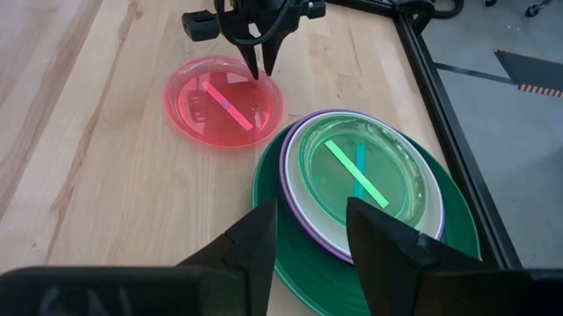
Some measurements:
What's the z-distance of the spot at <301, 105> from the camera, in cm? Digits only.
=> 41.4
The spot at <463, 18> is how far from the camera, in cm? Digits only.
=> 268.5
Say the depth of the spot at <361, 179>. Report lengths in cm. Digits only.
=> 31.8
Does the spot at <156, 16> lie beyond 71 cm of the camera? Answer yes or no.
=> no
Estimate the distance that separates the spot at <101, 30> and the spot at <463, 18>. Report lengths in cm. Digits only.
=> 324.8
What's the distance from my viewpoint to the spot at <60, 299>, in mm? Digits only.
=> 35
